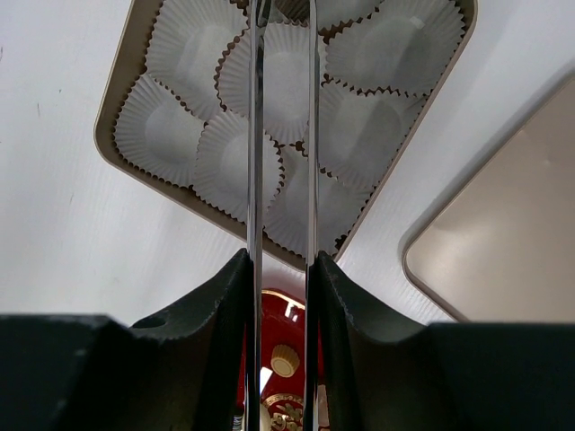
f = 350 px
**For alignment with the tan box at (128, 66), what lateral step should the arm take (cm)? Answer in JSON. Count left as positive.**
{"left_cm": 10.5}

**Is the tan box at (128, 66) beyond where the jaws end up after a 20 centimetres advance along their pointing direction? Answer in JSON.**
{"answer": false}

